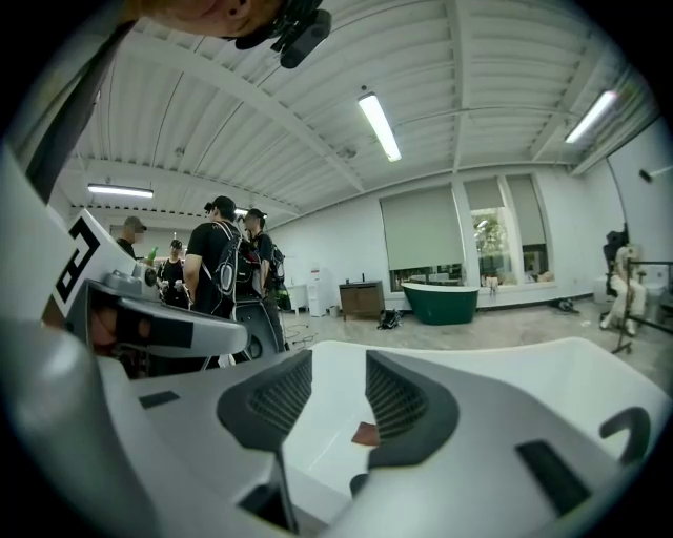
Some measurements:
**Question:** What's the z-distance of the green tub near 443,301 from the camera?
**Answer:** Looks like 208.6 cm.

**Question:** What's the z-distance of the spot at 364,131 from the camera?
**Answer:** Looks like 174.4 cm.

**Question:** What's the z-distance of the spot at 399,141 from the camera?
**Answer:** Looks like 191.4 cm.

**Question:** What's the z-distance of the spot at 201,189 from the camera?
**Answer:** Looks like 203.6 cm.

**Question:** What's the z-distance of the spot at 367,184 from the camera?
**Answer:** Looks like 307.2 cm.

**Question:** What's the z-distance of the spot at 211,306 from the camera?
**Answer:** Looks like 79.4 cm.

